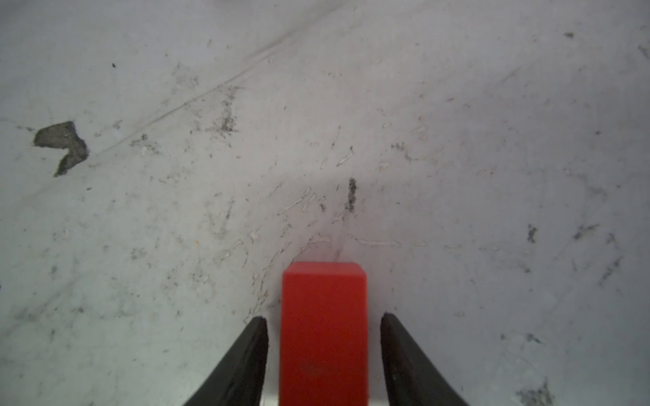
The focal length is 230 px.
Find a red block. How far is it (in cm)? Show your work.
Position in the image: (323, 329)
Opposite edges: (280, 334), (367, 334)
Span in the image = 367 - 280 = 87 px
Actual span ≈ 2.9 cm
Depth = focal length · actual span / span in the image = 230 · 2.9 / 87 = 7.7 cm
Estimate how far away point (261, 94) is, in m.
0.119
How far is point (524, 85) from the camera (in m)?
0.114
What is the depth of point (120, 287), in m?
0.110
